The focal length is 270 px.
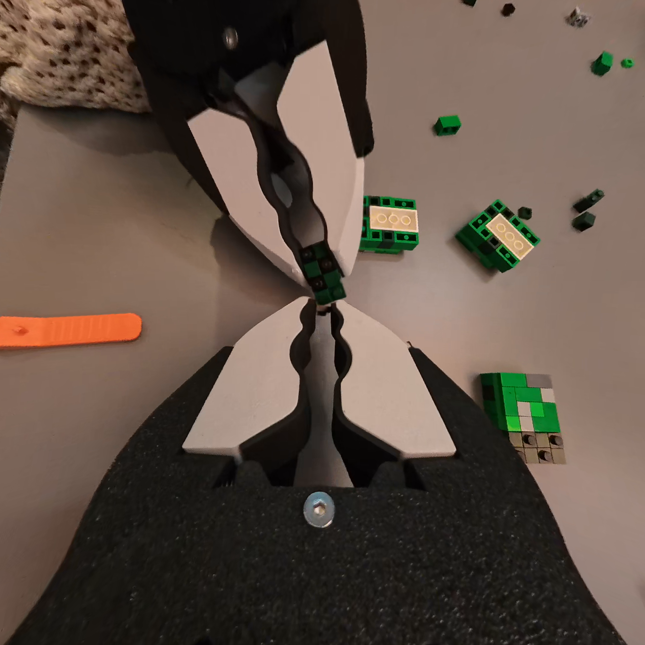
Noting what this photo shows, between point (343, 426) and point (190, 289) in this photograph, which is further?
point (190, 289)

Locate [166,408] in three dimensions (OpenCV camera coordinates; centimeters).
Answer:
(-4.2, 2.3, 7.2)

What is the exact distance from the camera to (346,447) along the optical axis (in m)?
0.073

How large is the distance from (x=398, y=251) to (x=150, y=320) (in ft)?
0.528

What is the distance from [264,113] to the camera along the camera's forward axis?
0.135 meters

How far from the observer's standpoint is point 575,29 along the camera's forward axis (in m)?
0.265

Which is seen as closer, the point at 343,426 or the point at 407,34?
the point at 343,426

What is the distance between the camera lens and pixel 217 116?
0.117 meters

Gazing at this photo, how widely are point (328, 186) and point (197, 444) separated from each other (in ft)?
0.367

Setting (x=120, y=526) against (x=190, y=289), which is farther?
(x=190, y=289)

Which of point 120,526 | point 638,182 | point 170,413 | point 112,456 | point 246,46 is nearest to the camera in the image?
point 120,526

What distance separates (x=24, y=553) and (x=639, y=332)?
1.262 feet

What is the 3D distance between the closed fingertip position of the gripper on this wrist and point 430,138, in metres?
0.175

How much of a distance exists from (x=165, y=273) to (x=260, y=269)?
57mm

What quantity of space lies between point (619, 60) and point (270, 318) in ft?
1.396

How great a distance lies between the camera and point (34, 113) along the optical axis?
0.594ft

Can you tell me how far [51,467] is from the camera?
136 mm

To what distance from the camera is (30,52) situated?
0.151m

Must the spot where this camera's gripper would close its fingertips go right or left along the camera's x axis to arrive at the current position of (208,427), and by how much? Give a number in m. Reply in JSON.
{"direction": "left", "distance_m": 0.029}

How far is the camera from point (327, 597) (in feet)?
0.131

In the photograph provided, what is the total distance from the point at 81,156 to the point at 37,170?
27mm

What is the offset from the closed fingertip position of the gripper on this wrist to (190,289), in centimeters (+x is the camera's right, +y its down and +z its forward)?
(-8.1, -1.0, 2.2)

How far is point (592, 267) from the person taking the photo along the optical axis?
0.201 metres

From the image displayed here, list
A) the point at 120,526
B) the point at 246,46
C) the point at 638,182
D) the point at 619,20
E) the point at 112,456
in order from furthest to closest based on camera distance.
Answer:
1. the point at 619,20
2. the point at 638,182
3. the point at 112,456
4. the point at 246,46
5. the point at 120,526

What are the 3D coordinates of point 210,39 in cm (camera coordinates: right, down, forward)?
(-4.3, -10.7, 10.2)

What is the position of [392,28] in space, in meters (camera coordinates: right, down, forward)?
(0.062, -0.258, 0.238)

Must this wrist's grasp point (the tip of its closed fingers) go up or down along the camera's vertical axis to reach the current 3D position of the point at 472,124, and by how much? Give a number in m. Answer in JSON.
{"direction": "up", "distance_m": 0.153}
